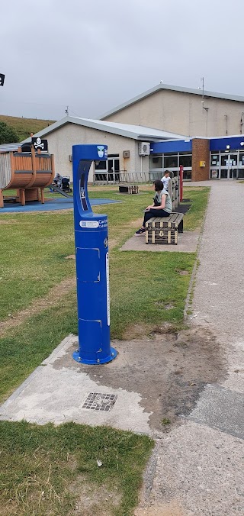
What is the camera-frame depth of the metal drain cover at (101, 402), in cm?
337.1
